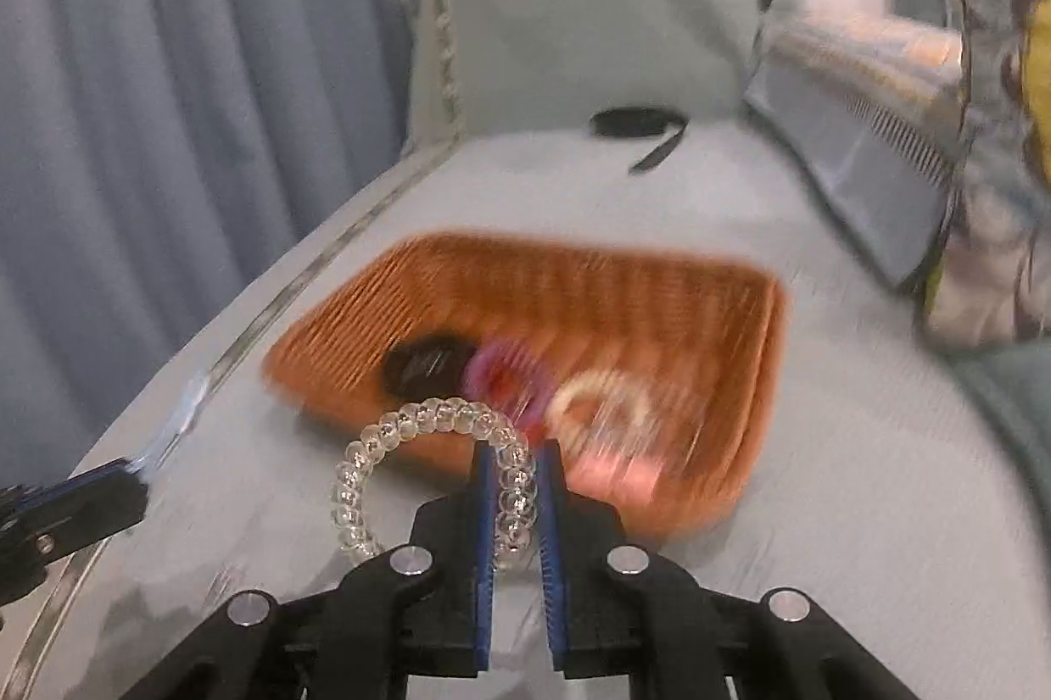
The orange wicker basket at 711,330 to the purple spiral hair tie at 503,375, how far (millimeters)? 136mm.
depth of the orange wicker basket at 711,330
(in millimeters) 319mm.
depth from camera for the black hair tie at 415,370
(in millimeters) 283mm.
